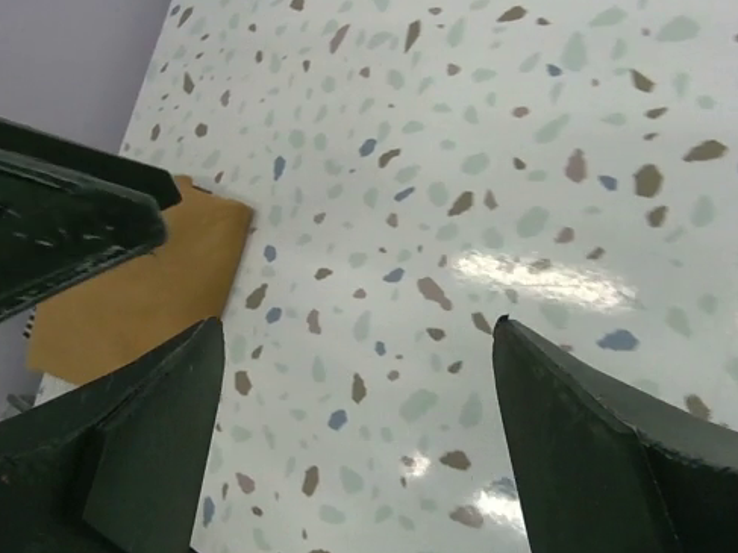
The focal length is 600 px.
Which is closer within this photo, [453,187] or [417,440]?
[417,440]

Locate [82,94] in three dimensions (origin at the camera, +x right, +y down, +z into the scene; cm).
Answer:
(-30.8, -19.5, 62.8)

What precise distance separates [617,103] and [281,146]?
26.6 cm

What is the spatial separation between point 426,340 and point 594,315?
103 millimetres

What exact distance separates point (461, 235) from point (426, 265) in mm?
30

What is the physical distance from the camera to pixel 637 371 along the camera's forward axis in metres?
0.305

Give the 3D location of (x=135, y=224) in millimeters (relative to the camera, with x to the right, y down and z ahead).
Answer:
(-56, -12, 141)

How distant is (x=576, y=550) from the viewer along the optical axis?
94mm

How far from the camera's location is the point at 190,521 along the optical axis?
0.401 feet

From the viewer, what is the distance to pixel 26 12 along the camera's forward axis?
570 mm

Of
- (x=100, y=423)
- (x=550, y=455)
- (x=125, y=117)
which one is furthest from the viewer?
(x=125, y=117)

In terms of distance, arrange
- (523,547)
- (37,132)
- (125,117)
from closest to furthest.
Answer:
1. (37,132)
2. (523,547)
3. (125,117)

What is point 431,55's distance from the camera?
0.426 meters

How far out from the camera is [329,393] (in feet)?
1.350

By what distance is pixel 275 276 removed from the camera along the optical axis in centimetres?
46.5

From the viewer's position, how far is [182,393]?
0.115 meters

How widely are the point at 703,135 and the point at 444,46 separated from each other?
18.7 centimetres

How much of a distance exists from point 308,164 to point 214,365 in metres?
0.350

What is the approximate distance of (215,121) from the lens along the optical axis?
55.4cm

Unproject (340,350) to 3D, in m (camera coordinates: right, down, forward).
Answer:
(-0.020, 0.051, 0.414)

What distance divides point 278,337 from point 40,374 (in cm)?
37.4

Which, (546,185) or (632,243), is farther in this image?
(546,185)

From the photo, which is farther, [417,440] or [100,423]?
[417,440]
